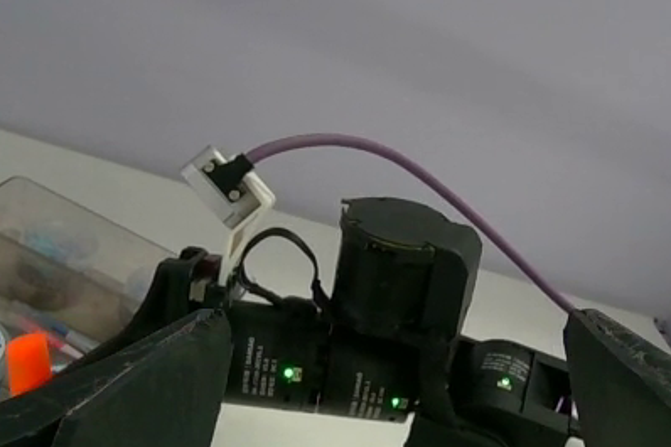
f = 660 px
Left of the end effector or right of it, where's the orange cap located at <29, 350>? Left.
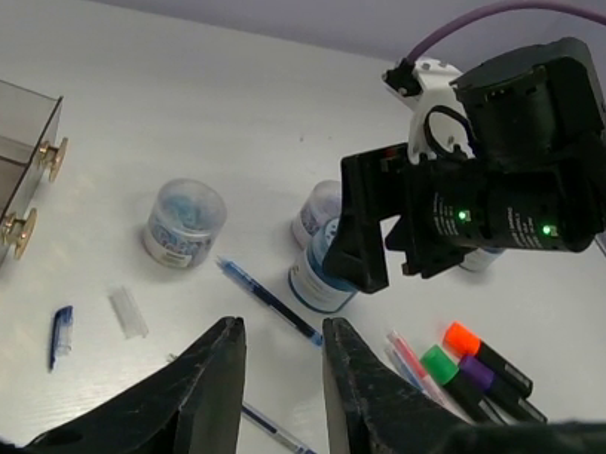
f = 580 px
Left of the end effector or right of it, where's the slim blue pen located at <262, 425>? Left.
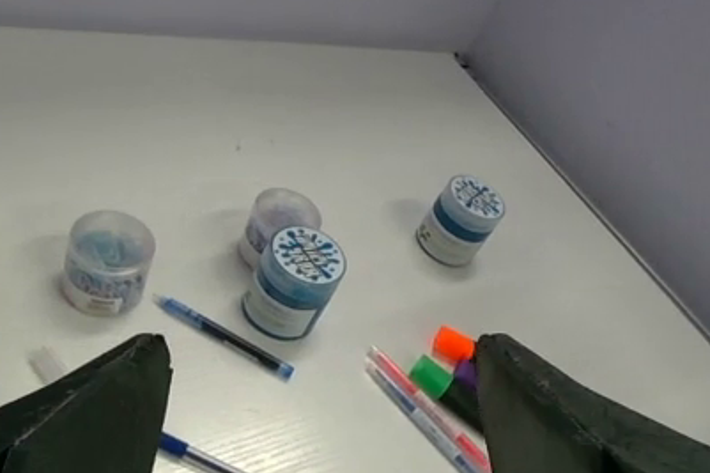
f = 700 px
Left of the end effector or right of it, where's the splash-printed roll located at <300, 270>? Left.
